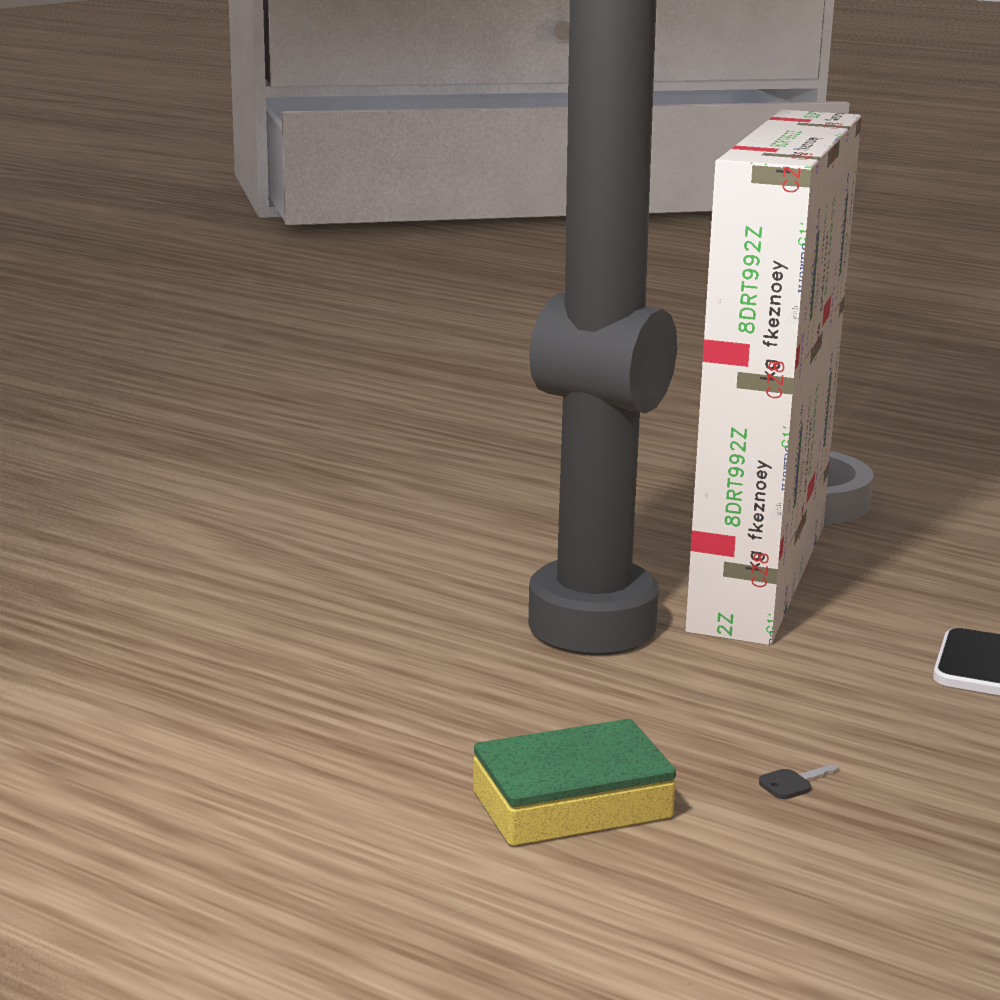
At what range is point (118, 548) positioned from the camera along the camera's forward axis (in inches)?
46.80

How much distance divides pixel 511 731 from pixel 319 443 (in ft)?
1.629

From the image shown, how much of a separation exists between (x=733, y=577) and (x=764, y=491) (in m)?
0.060

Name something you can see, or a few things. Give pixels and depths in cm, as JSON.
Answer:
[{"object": "box", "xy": [769, 368], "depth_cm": 100.6}, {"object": "key", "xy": [792, 781], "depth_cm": 90.8}]

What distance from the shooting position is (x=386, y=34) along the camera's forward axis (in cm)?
214.2

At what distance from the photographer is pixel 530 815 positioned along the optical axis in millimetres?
845

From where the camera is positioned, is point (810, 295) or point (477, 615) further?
point (477, 615)

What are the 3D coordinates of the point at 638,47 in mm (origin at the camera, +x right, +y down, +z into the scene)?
(74, -243, 931)

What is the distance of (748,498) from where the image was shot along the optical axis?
1.037 metres

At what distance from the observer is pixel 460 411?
1482 mm

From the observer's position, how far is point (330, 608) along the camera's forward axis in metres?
1.104

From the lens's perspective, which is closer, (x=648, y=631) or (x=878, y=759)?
(x=878, y=759)

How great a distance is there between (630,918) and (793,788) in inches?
5.77

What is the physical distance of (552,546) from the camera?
47.52 inches

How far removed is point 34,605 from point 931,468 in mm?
697

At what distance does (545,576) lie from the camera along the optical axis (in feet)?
3.514

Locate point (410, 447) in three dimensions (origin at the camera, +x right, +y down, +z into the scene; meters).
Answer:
(-0.072, -0.042, 1.394)

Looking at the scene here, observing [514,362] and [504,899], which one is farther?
[514,362]
